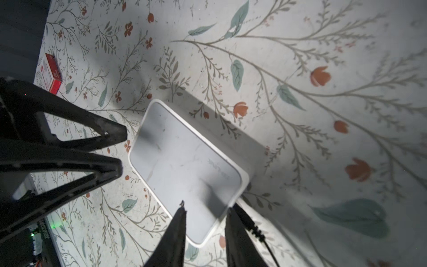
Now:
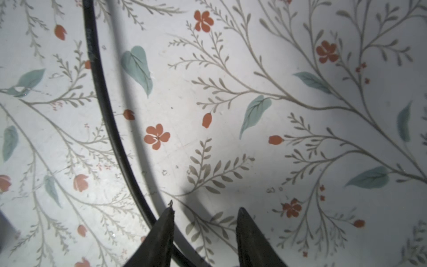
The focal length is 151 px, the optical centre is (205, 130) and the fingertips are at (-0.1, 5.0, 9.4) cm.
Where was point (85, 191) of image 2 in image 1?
[328, 82]
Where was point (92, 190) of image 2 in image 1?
[338, 78]
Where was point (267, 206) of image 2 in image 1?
out of view
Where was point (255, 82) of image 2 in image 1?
out of view
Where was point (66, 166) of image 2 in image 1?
[296, 68]
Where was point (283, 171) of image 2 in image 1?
out of view
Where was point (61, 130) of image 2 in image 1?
[280, 39]
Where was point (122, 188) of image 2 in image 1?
[384, 58]
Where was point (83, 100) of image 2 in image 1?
[293, 0]
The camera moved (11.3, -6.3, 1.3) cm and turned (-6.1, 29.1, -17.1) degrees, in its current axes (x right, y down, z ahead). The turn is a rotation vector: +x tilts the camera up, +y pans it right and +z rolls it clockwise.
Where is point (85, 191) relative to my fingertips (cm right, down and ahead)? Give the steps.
In image 1: (328, 82)
Lens distortion: small
With the camera's turn undone = (328, 82) rotated by (6.1, -29.1, 17.1) degrees = (242, 98)
Disparity in x = 242 − 85 = 157 px
Pixels from centre = 242 − 205 = 37 px
Depth = (focal length × move right − pixels from centre × move ahead) ÷ disparity = (151 × 11.3 − 37 × 1.3) ÷ 157 = (1706.3 − 48.1) ÷ 157 = 1658.2 ÷ 157 = 10.6 cm
Right of the camera ≈ -8.5 cm
Down from the camera ≈ 4.0 cm
Offset = (right, down, depth) − fingertips = (-8.5, 4.0, 10.6) − (-0.1, 5.0, 9.4) = (-8.4, -1.0, 1.2) cm
Between the fingers? no
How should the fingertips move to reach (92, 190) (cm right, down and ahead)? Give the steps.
In image 1: (338, 78)
Lens distortion: small
With the camera's turn undone = (338, 78) rotated by (6.1, -29.1, 17.1) degrees = (249, 98)
Disparity in x = 249 − 92 = 157 px
Pixels from centre = 249 − 205 = 44 px
Depth = (focal length × move right − pixels from centre × move ahead) ÷ disparity = (151 × 11.3 − 44 × 1.3) ÷ 157 = (1706.3 − 57.2) ÷ 157 = 1649.1 ÷ 157 = 10.5 cm
Right of the camera ≈ -7.9 cm
Down from the camera ≈ 4.0 cm
Offset = (right, down, depth) − fingertips = (-7.9, 4.0, 10.5) − (-0.1, 5.0, 9.4) = (-7.8, -1.0, 1.1) cm
Between the fingers? no
